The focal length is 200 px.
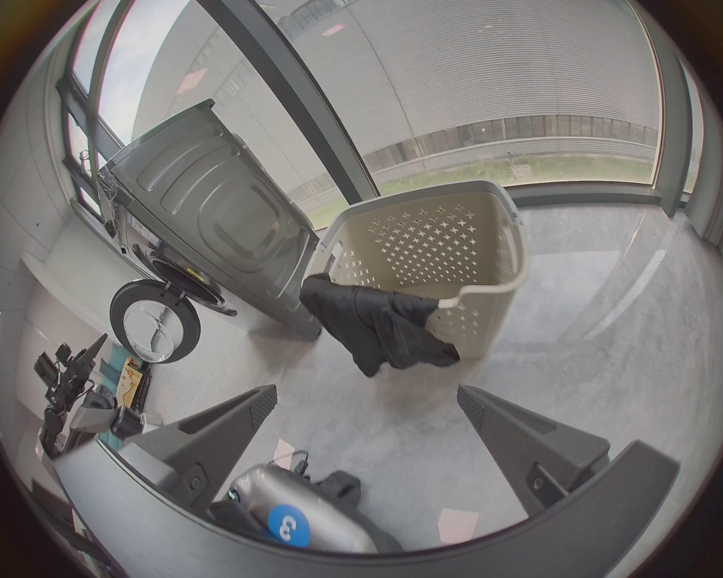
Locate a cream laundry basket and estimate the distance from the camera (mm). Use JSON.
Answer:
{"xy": [483, 323], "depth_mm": 282}

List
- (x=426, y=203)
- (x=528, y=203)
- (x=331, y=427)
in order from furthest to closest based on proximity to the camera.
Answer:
(x=528, y=203) → (x=331, y=427) → (x=426, y=203)

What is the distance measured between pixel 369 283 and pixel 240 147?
0.60 meters

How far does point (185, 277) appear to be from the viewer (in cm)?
65.7

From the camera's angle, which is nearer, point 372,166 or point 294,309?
point 294,309

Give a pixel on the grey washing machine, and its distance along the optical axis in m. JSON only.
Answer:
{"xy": [225, 218], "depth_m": 0.447}

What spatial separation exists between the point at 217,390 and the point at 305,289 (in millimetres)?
1100

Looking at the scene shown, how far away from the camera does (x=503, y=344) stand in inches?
17.38

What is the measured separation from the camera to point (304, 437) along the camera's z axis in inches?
21.51

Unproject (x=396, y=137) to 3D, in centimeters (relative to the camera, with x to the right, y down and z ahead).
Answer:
(12.9, -56.6, 61.4)

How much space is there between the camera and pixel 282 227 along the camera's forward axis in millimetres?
621

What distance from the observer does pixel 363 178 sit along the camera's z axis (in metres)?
0.76

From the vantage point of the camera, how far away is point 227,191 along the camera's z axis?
447 mm

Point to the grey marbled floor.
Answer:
[596, 302]

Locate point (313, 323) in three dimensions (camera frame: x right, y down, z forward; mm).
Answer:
(-184, 131, 725)

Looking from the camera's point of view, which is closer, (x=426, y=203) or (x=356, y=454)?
(x=426, y=203)

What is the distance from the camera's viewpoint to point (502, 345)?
441mm

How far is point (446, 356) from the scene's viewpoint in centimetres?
31.0

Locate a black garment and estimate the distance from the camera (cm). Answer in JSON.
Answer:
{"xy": [377, 328], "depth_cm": 30.7}

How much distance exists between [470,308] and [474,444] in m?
0.38

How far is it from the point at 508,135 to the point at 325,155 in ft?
2.17
